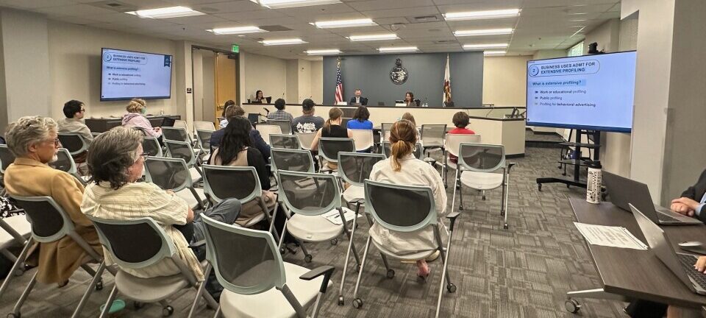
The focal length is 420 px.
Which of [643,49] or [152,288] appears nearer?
[152,288]

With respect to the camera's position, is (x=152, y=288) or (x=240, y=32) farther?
(x=240, y=32)

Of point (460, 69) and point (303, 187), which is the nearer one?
point (303, 187)

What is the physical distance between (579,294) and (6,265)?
385 centimetres

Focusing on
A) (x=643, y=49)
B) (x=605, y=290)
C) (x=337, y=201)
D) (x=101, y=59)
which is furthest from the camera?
(x=101, y=59)

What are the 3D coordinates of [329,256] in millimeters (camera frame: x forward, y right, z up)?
(3541, -195, -821)

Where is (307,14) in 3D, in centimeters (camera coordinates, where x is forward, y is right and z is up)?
(754, -81, 259)

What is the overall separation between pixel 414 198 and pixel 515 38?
9.93 metres

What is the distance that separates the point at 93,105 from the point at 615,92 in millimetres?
9933

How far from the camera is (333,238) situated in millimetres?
2867

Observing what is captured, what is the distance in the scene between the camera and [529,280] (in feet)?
10.2

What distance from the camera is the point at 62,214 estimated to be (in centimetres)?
222

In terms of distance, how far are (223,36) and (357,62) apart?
218 inches

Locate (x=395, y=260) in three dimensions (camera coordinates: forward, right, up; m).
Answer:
(3.46, 0.35, -0.84)

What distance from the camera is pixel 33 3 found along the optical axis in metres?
6.68

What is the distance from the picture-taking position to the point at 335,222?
9.93ft

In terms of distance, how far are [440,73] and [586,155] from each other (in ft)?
22.1

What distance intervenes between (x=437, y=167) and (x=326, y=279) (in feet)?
18.4

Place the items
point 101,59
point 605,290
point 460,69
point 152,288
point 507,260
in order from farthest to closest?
1. point 460,69
2. point 101,59
3. point 507,260
4. point 152,288
5. point 605,290

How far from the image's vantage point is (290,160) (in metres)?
4.05

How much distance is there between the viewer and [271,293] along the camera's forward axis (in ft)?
6.31

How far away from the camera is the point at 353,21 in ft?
27.4

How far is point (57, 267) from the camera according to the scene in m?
2.32
